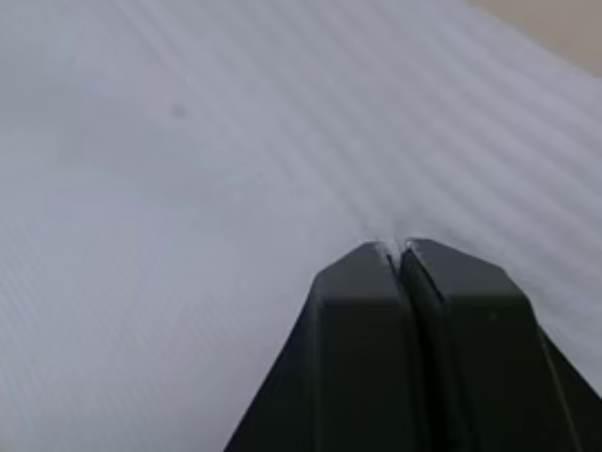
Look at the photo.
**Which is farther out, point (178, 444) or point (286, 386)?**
point (178, 444)

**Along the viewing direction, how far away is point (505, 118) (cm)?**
10.3

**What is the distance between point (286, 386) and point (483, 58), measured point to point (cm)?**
5.5

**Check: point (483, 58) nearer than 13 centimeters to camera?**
yes

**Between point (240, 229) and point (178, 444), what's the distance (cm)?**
2.5

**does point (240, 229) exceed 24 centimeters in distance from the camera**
no

